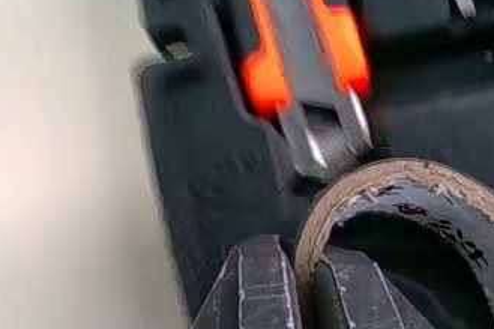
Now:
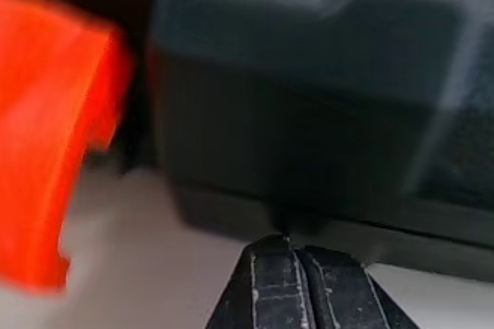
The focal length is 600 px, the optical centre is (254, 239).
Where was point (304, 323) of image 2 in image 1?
on the gripper
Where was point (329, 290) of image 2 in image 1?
on the gripper
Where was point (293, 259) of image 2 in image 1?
on the gripper
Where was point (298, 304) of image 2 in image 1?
on the gripper
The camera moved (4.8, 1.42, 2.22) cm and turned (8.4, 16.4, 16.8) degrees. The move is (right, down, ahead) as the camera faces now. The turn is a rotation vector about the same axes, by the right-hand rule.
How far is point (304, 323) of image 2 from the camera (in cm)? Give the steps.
In image 1: it moves with the camera, so can't triangulate
Depth by eye ≈ 6.9 cm
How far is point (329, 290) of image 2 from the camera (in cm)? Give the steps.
In image 1: it moves with the camera, so can't triangulate
Depth by eye ≈ 7.5 cm
